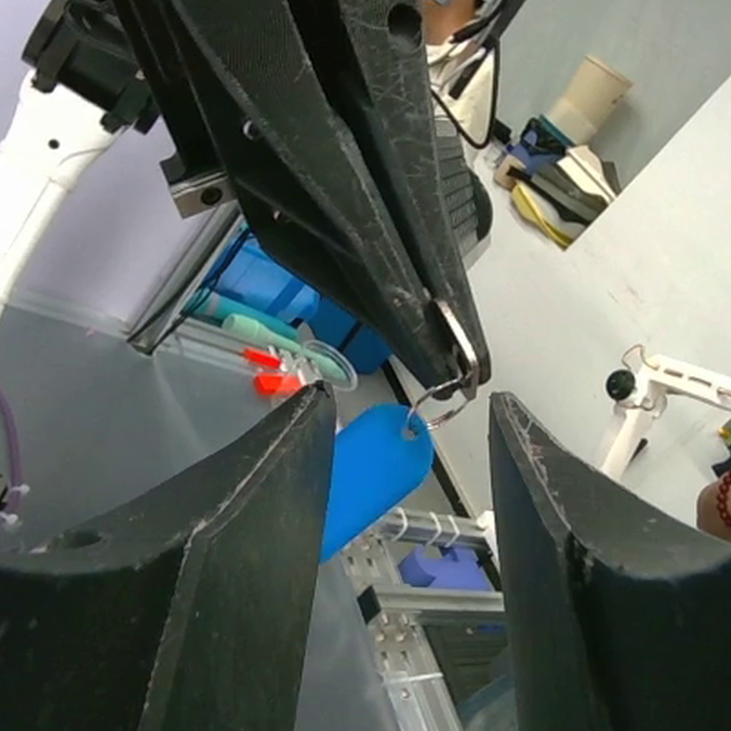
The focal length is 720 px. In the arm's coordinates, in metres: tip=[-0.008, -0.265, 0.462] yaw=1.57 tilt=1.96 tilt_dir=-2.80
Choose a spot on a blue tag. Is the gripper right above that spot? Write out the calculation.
Blue tag: at (384, 455)
Where the gripper would land: (375, 435)
Error right in the picture ~ 0.004 m
Error up in the picture ~ -0.001 m
Picture right, in the arm's axes = (cos(yaw), sin(yaw)) = (cos(1.57), sin(1.57)) = (0.001, 1.000)
Picture up, in the arm's axes = (-sin(yaw), cos(yaw)) = (-1.000, 0.001)
Move = error right * picture right + error up * picture up = 0.004 * (0.001, 1.000) + (-0.001) * (-1.000, 0.001) = (0.001, 0.004) m
New position = tip + move = (-0.008, -0.265) + (0.001, 0.004) = (-0.007, -0.261) m
Distance to move = sqrt(0.001**2 + 0.004**2) = 0.004 m
Lined up (within 0.02 m)? 0.004 < 0.02, so yes
